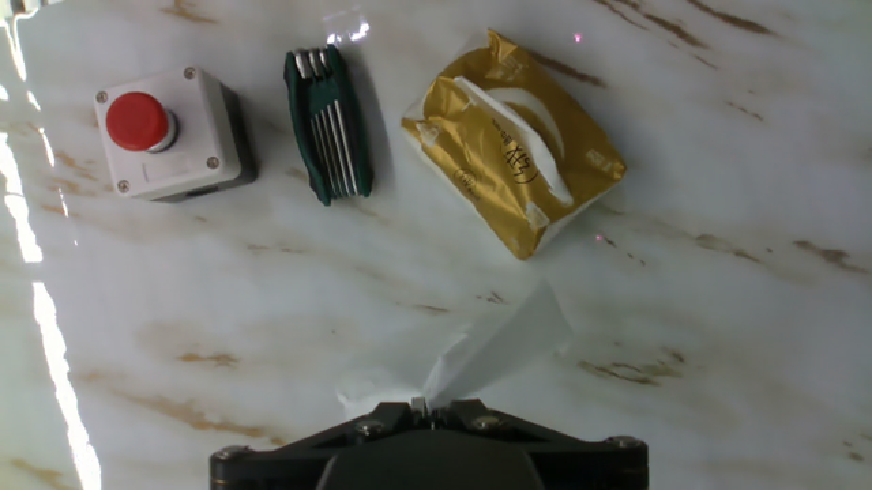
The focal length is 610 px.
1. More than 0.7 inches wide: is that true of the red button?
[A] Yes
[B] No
[A] Yes
